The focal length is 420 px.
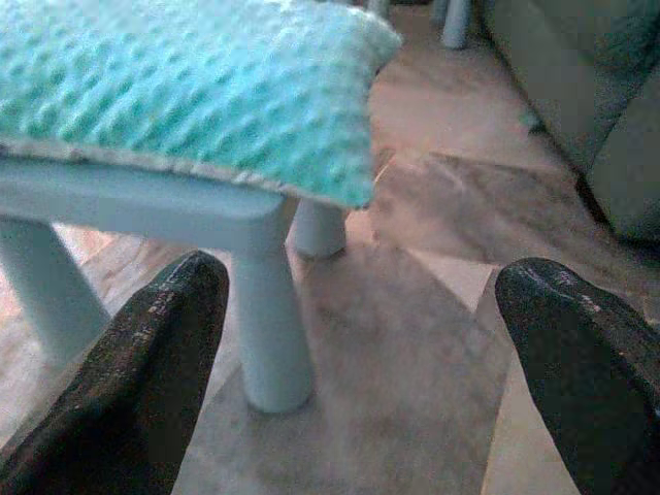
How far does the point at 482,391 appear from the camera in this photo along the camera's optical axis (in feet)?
1.815

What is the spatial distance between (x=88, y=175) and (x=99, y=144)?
1.29 inches

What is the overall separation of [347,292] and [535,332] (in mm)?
571

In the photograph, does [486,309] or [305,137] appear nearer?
[305,137]

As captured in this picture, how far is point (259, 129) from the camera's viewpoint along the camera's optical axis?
280mm

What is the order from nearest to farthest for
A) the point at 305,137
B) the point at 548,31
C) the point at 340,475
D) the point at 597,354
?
the point at 597,354, the point at 305,137, the point at 340,475, the point at 548,31

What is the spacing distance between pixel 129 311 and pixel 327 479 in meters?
0.472

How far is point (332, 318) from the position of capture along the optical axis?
620 mm

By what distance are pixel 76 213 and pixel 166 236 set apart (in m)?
0.074

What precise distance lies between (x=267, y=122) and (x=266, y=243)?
0.094 metres

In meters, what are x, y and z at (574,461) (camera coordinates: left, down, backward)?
(-0.045, 0.039, -0.076)

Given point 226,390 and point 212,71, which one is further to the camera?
point 226,390

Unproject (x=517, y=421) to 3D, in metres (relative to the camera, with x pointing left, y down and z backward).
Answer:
(-0.240, 0.220, -0.529)

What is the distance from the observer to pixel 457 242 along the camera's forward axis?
2.440ft

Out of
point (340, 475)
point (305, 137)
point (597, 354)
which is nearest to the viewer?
point (597, 354)

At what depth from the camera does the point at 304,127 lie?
0.280 metres

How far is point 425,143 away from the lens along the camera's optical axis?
945 mm

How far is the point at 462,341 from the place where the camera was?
0.601 meters

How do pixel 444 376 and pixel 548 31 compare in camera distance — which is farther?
pixel 548 31

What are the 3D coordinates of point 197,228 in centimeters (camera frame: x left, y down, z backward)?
(10.0, -1.4, -32.2)

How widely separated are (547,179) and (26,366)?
951 millimetres

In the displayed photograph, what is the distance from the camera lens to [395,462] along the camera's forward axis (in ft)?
1.599

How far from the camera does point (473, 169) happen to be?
2.892 ft
